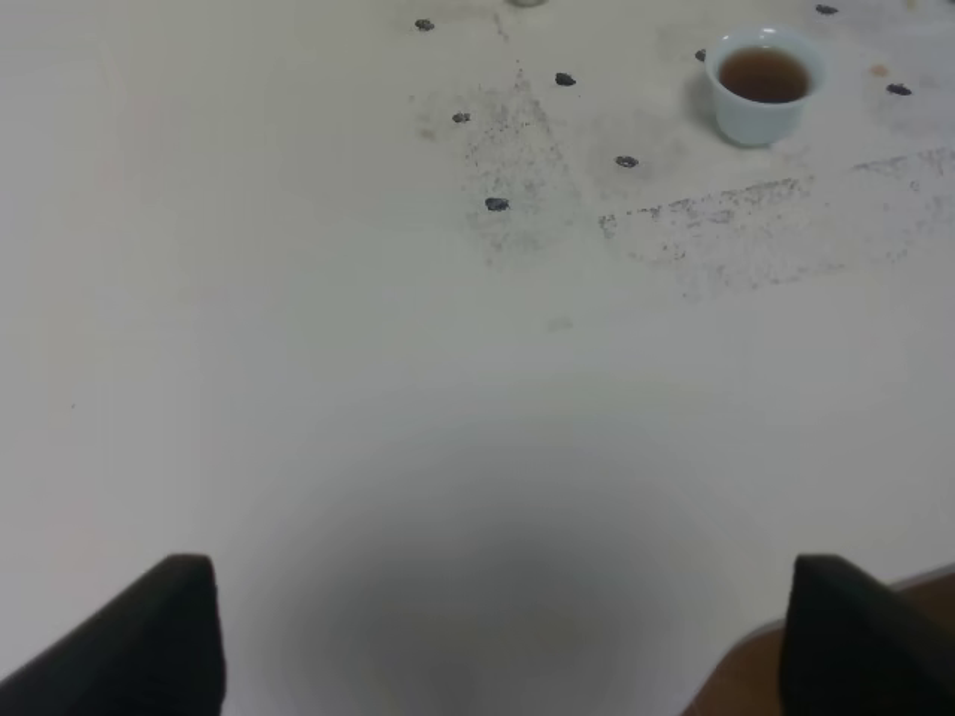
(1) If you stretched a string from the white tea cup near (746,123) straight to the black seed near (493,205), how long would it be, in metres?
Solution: 0.127
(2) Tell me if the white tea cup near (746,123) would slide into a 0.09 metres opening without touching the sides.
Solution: yes
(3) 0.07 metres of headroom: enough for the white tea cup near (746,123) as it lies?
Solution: yes
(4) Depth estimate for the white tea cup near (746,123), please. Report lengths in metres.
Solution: 0.433
